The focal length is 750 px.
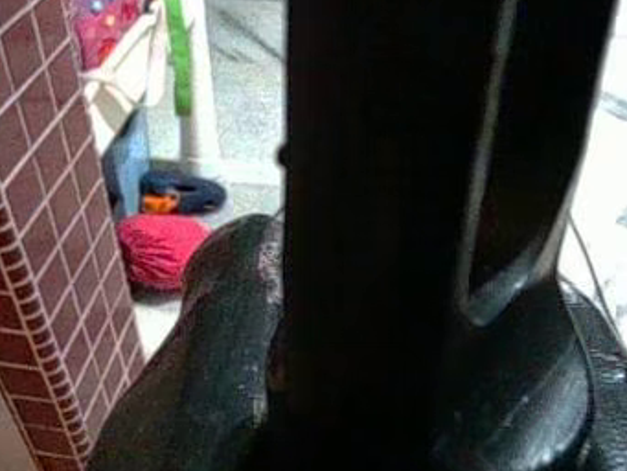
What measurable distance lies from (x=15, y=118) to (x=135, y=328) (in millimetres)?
382

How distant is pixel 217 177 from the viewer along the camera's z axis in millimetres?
1341

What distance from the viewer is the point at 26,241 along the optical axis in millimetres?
625

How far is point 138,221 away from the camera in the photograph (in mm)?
1128

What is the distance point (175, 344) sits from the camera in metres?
0.07

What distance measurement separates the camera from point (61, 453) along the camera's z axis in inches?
31.73

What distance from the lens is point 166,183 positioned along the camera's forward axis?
4.060 ft

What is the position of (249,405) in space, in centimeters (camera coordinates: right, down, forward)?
(-0.5, 1.4, 6.1)

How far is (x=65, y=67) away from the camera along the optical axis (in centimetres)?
65.6

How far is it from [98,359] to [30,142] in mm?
281

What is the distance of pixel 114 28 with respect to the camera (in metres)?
0.88

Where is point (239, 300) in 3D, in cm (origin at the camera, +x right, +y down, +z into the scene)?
(-0.7, 0.6, 6.9)

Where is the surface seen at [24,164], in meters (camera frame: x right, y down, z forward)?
(-0.233, -0.058, 0.607)

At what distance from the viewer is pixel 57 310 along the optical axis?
2.273 feet
